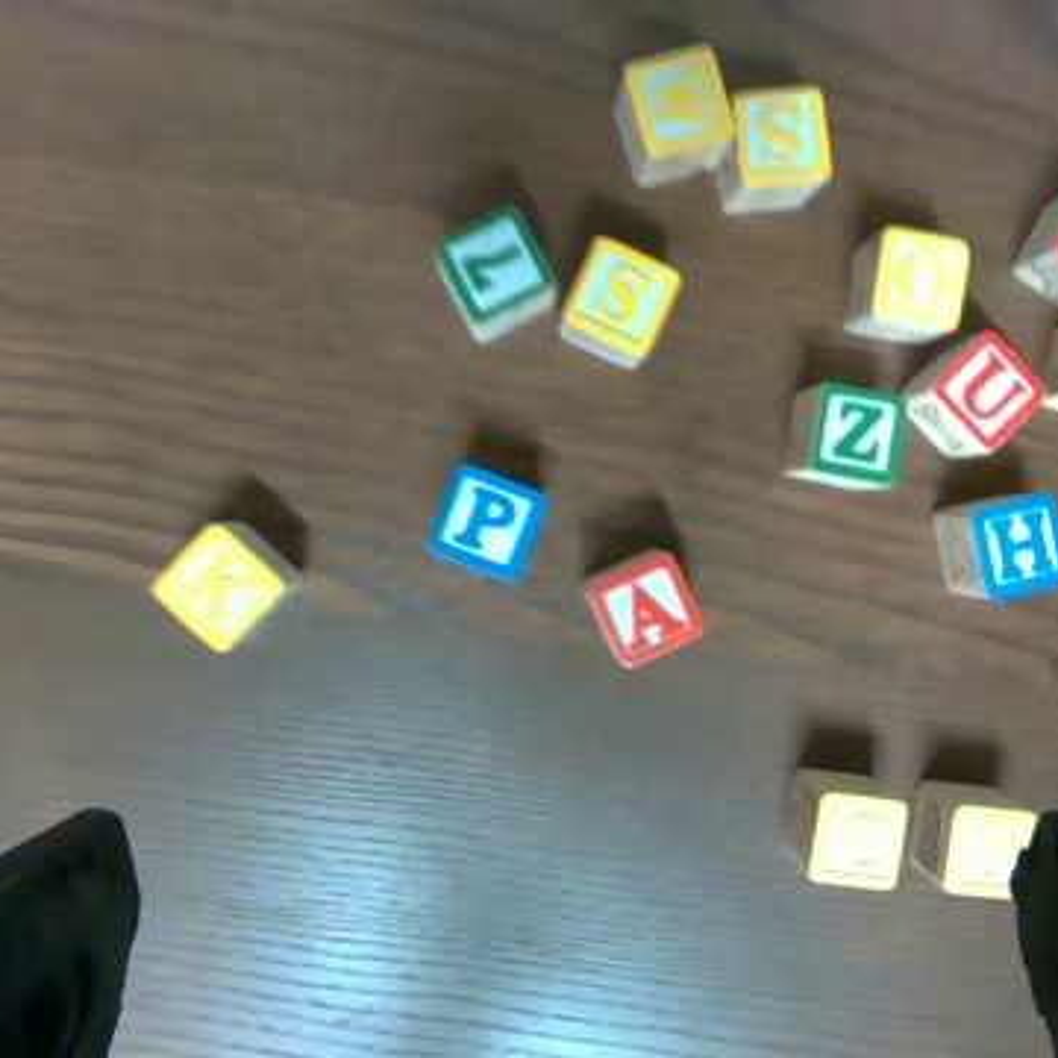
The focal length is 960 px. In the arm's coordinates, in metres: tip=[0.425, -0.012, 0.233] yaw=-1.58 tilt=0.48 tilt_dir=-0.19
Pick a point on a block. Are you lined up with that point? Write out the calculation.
Block: at (224, 586)
Going straight down, the gripper lands at: (500, 633)
Error right in the image ≈ -0.087 m
Error up in the image ≈ 0.017 m
Image right, in the arm's axes = (cos(yaw), sin(yaw)) = (cos(-1.58), sin(-1.58)) = (-0.009, -1.000)
Image up, in the arm's axes = (-sin(yaw), cos(yaw)) = (1.000, -0.009)
Move = error right · image right + error up · image up = -0.087 · (-0.009, -1.000) + 0.017 · (1.000, -0.009) = (0.018, 0.087) m
New position = tip + move = (0.425, -0.012) + (0.018, 0.087) = (0.443, 0.075) m
Distance to move = √(0.018² + 0.087²) = 0.089 m
Lined up (within 0.02 m)? 0.089 ≥ 0.02, so no
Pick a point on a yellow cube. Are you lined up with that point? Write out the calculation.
Yellow cube: at (909, 265)
Going straight down, the gripper lands at: (500, 633)
Error right in the image ≈ 0.132 m
Error up in the image ≈ 0.124 m
Image right, in the arm's axes = (cos(yaw), sin(yaw)) = (cos(-1.58), sin(-1.58)) = (-0.009, -1.000)
Image up, in the arm's axes = (-sin(yaw), cos(yaw)) = (1.000, -0.009)
Move = error right · image right + error up · image up = 0.132 · (-0.009, -1.000) + 0.124 · (1.000, -0.009) = (0.123, -0.133) m
New position = tip + move = (0.425, -0.012) + (0.123, -0.133) = (0.548, -0.145) m
Distance to move = √(0.123² + (-0.133)²) = 0.181 m
Lined up (within 0.02 m)? 0.181 ≥ 0.02, so no
